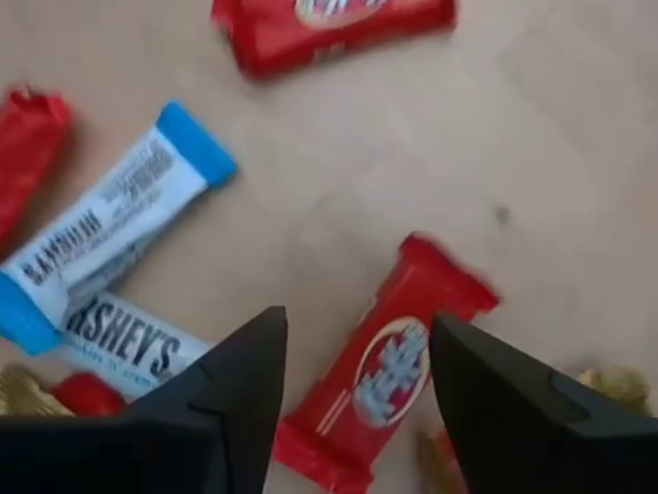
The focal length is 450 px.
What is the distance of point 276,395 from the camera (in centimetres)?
9.0

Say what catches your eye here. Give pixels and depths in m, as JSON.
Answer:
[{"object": "blue-and-white bar", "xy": [99, 247], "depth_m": 0.143}, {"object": "red bar", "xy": [390, 360], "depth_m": 0.144}]

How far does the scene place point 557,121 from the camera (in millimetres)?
155

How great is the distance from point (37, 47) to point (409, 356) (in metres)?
0.174

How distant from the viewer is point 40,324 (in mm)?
139

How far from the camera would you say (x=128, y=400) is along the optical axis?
0.499 feet

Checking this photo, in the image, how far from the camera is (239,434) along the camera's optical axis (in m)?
0.063

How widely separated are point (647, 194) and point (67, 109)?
20.2 cm

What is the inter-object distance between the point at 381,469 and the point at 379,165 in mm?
106

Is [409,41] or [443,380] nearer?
[443,380]

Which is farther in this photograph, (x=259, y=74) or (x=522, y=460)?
(x=259, y=74)

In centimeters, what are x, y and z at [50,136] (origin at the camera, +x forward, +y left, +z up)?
(14.6, 9.3, 3.7)

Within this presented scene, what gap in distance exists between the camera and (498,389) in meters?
0.074

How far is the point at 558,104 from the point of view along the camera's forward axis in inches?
6.10

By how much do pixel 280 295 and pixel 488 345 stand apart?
0.281 ft

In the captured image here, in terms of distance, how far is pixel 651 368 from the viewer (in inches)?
5.93

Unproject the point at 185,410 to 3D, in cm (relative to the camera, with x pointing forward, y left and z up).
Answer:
(5.7, 1.9, -2.2)

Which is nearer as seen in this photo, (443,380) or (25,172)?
(443,380)
